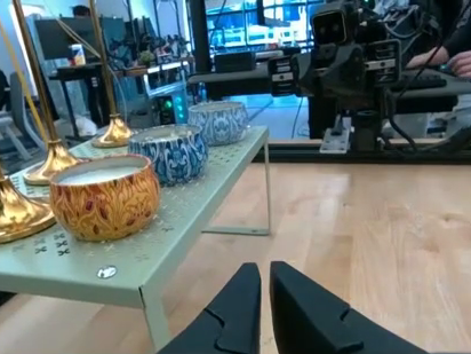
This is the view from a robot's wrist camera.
Query: how far do the fingers have to go forward to get to the blue-patterned candle tin @ (218, 116)
1. 558 millimeters 2. 269 millimeters 3. 130 millimeters
Result: 2. 269 millimeters
Query: How much left-right adjustment before the fingers are lined up with the blue-patterned candle tin @ (218, 116)?
Result: Left 18 millimeters
Query: For the tool to point directly at the blue-patterned candle tin @ (218, 116), does it move up or down in the camera picture?
1. up 2. down
Result: 1. up
